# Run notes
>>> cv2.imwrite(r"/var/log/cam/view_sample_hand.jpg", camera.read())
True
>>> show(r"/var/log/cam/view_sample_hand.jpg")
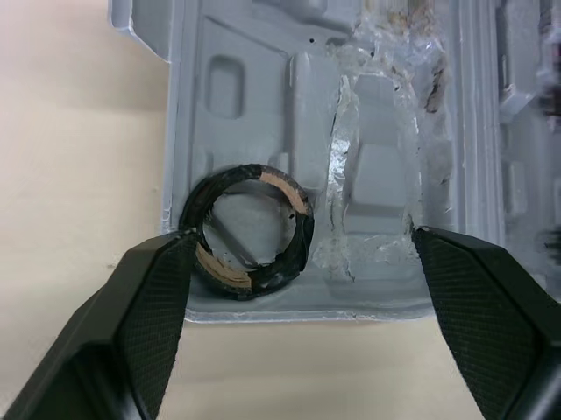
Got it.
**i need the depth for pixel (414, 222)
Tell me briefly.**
Its depth is about 15.7 centimetres.

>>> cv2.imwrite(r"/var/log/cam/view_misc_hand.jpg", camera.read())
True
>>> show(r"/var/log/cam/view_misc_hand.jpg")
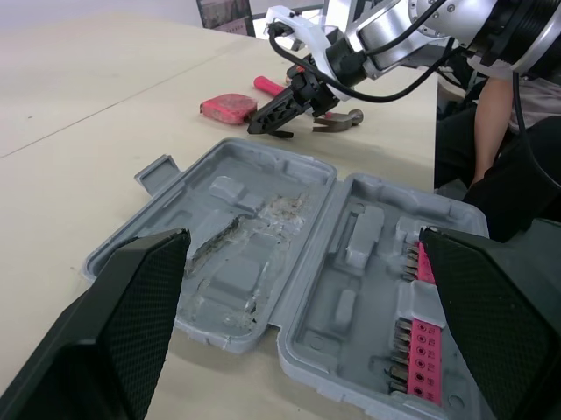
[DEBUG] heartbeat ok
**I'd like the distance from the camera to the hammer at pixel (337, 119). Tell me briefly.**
I'd estimate 42.5 centimetres.

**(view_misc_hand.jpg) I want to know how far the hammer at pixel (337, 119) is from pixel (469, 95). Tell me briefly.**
Roughly 77.6 centimetres.

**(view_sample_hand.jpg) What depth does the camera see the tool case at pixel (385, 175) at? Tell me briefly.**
Depth: 15.4 centimetres.

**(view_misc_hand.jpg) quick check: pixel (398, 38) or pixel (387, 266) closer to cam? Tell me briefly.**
I'd say pixel (387, 266).

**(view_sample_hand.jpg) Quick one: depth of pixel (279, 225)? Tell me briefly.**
13.6 centimetres or so.

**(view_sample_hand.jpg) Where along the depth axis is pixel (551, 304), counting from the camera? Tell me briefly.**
I'd say 6.1 centimetres.

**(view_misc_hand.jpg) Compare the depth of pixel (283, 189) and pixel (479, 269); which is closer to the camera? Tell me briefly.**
That's pixel (479, 269).

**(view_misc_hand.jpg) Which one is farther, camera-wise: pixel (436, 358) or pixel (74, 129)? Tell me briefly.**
Probably pixel (74, 129).

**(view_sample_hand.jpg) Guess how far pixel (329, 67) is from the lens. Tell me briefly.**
Looks like 14.8 centimetres.

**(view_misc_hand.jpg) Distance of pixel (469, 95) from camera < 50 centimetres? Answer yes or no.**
No

